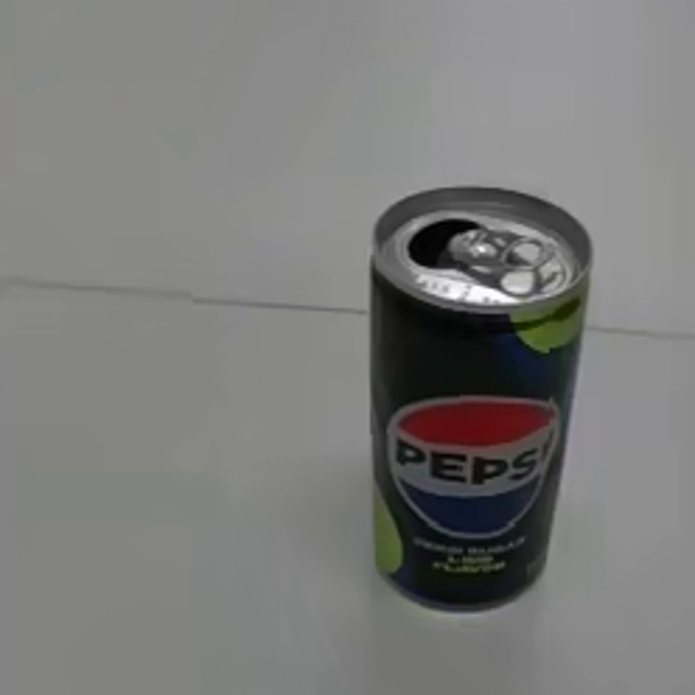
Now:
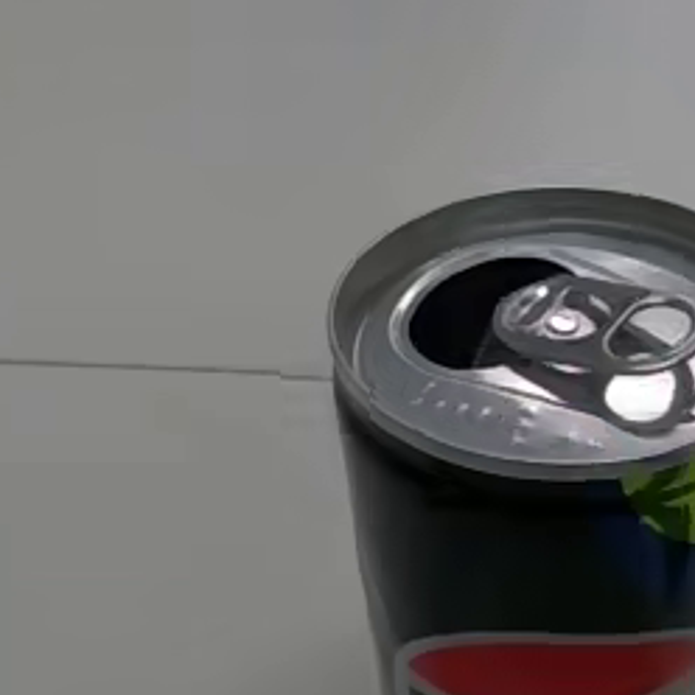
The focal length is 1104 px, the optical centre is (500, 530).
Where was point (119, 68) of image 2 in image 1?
[108, 76]
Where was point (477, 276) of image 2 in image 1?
[442, 226]
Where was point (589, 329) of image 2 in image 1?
[494, 252]
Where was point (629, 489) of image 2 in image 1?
[512, 318]
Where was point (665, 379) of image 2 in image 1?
[528, 276]
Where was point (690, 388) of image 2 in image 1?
[540, 280]
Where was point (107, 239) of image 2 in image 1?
[124, 207]
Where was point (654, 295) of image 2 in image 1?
[524, 239]
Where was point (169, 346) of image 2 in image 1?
[183, 283]
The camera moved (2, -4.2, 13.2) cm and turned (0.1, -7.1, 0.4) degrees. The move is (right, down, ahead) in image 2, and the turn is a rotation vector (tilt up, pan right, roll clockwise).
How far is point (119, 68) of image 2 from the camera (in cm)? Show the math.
In image 1: (108, 76)
Lens distortion: small
Without the rotation = (108, 76) rotated by (-0.1, 7.1, -0.4) degrees = (254, 96)
Disparity in x = 254 - 119 = 135 px
Pixels from centre = 254 - 500 = -246 px
Depth = (focal length * move right - pixels from centre * move ahead) / disparity = (1104 * 2 - (-246) * 13.2) / 135 = (2208 - (-3247.2)) / 135 = 5455.2 / 135 = 40.4 cm
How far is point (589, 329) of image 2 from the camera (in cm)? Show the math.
In image 1: (494, 252)
Lens distortion: small
Without the rotation = (494, 252) rotated by (-0.1, 7.1, -0.4) degrees = (629, 252)
Disparity in y = 252 - 329 = -77 px
Pixels from centre = 252 - 530 = -278 px
Depth = (focal length * move down - pixels from centre * move ahead) / disparity = (1104 * (-4.2) - (-278) * 13.2) / (-77) = (-4636.8 - (-3669.6)) / (-77) = -967.2 / (-77) = 12.6 cm
